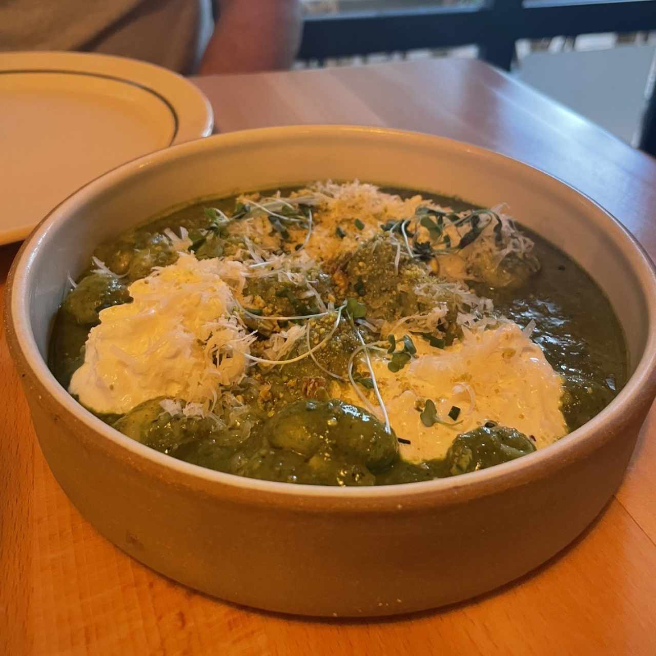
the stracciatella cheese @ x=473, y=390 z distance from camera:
12.2 inches
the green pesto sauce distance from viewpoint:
12.5 inches
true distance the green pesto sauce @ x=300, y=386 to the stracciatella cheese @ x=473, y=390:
2.1 inches
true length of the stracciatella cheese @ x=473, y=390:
2.1 inches
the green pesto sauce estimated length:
7.2 inches
